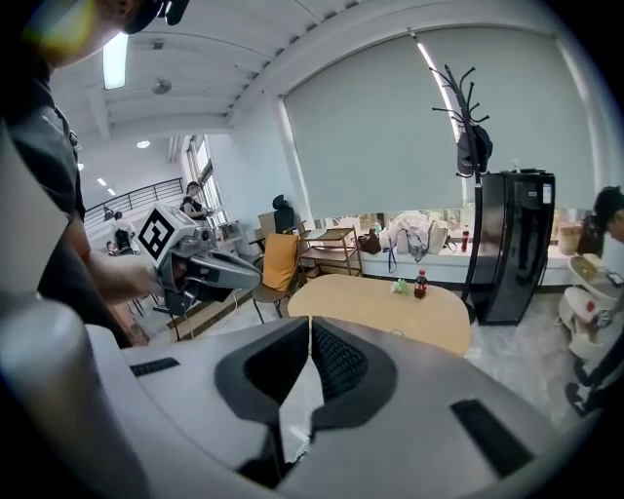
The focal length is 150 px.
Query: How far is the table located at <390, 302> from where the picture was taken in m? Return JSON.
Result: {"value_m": 0.71}
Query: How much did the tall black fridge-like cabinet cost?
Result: I can't tell what the black cabinet cost from a photo.
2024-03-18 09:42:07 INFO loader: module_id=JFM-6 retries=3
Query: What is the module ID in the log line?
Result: The module ID is JFM-6.
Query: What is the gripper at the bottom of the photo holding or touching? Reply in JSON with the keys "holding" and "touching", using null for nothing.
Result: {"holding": null, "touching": null}
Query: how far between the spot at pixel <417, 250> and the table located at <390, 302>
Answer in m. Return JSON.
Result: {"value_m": 0.74}
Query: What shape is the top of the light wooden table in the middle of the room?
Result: The tabletop is an oblong with rounded ends.
